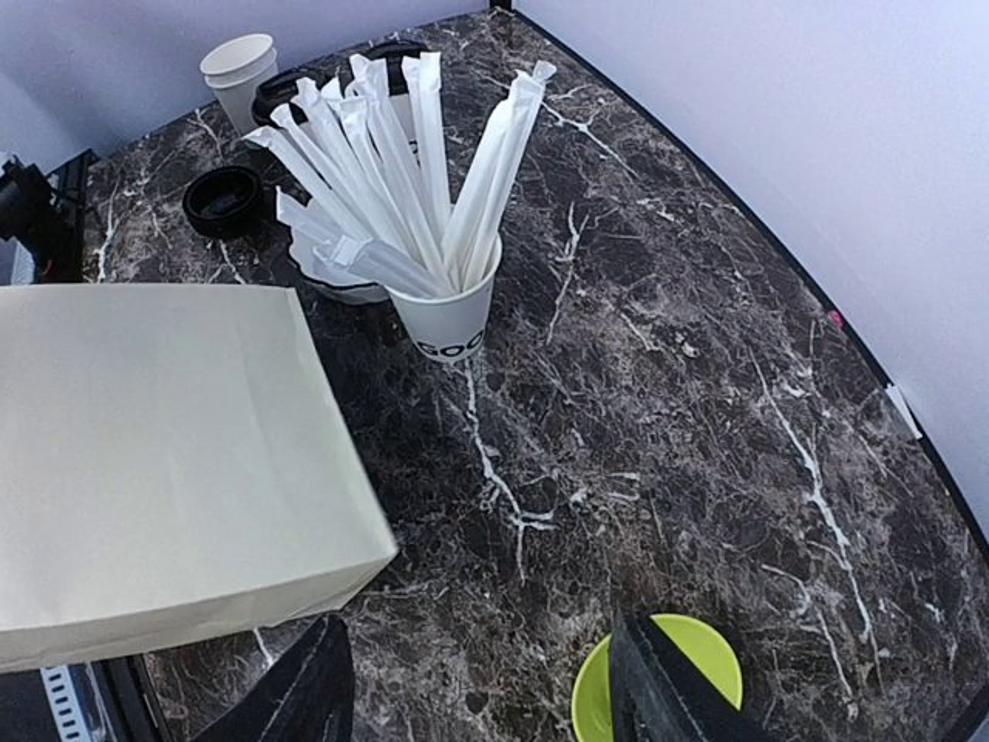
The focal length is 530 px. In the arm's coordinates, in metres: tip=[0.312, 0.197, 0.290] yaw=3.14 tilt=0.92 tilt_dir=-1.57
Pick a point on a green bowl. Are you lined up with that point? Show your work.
Green bowl: at (691, 634)
Going straight down, the gripper lands at: (484, 629)
Offset right in the image ≈ 0.136 m
Offset up in the image ≈ -0.012 m
Image right, in the arm's axes = (cos(yaw), sin(yaw)) = (cos(3.14), sin(3.14)) = (-1.000, 0.002)
Image up, in the arm's axes = (-sin(yaw), cos(yaw)) = (-0.002, -1.000)
Move = offset right × image right + offset up × image up = 0.136 × (-1.000, 0.002) + (-0.012) × (-0.002, -1.000) = (-0.136, 0.012) m
Goal = tip + move = (0.312, 0.197) + (-0.136, 0.012) = (0.176, 0.209) m
Distance to move = √((-0.136)² + 0.012²) = 0.137 m
Lined up (within 0.02 m)? 0.137 ≥ 0.02, so no
